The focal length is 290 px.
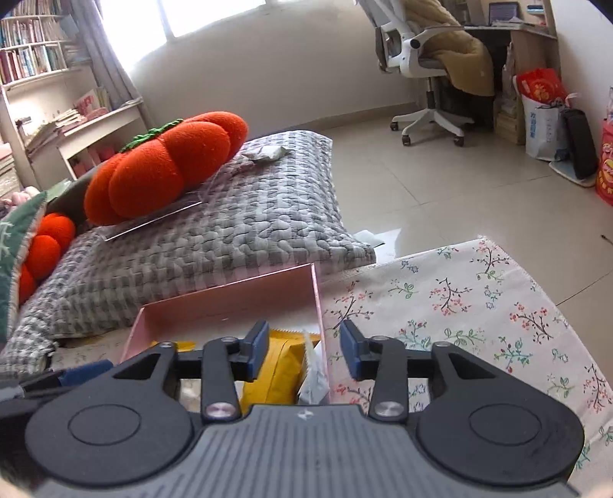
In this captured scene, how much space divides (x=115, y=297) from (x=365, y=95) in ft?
7.05

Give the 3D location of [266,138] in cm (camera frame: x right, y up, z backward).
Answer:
(-9.6, 31.4, -68.5)

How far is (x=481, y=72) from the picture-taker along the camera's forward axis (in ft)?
3.38

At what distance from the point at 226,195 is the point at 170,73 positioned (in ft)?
6.12

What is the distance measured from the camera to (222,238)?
376mm

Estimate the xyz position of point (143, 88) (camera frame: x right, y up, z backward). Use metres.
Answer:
(-1.195, 1.287, -1.593)

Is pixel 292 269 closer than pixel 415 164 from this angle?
Yes

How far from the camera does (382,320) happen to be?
295 millimetres

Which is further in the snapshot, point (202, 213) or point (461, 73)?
point (461, 73)

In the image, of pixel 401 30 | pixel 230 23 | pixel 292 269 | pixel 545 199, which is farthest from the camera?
pixel 230 23

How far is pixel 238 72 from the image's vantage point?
5.508ft

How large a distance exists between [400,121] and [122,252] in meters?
1.77

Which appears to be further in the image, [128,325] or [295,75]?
[295,75]

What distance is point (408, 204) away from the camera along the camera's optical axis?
1.03 metres

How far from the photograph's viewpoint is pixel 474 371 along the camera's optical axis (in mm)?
71

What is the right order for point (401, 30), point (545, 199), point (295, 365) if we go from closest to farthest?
point (295, 365), point (545, 199), point (401, 30)

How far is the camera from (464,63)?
3.322ft

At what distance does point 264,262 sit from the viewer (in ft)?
1.15

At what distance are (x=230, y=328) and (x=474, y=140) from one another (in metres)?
1.69

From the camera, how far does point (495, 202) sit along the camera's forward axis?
35.78 inches

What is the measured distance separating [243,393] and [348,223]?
87.8cm

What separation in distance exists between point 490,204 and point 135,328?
3.745ft

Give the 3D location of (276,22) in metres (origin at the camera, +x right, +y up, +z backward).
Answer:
(-0.194, 1.673, -1.480)
